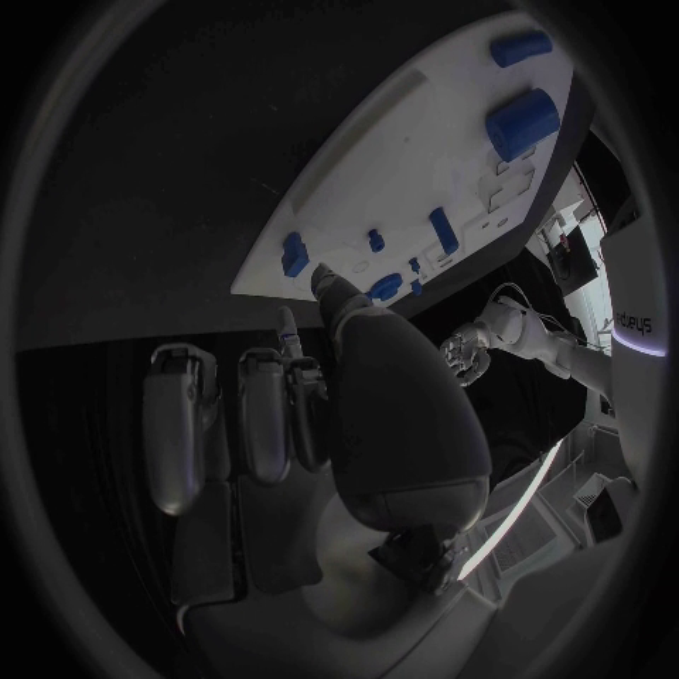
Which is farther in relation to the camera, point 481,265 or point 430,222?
point 481,265

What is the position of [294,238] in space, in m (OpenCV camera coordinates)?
(-0.033, -0.066, 0.145)

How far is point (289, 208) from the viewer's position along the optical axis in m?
0.128

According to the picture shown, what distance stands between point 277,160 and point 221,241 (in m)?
0.072

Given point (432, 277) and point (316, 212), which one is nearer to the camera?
point (316, 212)

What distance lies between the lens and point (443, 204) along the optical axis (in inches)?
6.05

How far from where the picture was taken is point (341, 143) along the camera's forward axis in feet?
0.312

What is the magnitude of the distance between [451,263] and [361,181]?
31.2 centimetres

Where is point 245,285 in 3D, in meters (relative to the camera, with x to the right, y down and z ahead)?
(-0.095, -0.046, 0.186)

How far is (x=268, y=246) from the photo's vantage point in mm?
153

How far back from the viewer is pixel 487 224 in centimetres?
21.8

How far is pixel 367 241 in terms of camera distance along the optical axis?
0.575ft

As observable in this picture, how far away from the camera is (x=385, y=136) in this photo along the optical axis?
0.087m

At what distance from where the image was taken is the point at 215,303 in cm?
19.8

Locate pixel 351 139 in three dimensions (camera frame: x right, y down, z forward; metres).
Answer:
(0.010, -0.097, 0.091)

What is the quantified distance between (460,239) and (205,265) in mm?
343

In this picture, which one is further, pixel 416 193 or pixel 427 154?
pixel 416 193

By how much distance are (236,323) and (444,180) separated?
0.290m

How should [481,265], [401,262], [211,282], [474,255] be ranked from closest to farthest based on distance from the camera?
[211,282]
[401,262]
[474,255]
[481,265]

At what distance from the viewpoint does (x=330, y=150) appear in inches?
3.95

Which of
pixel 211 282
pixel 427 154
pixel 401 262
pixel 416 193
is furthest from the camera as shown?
pixel 401 262

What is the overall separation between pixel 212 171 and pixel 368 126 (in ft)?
0.314

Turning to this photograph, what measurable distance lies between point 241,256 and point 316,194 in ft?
0.290
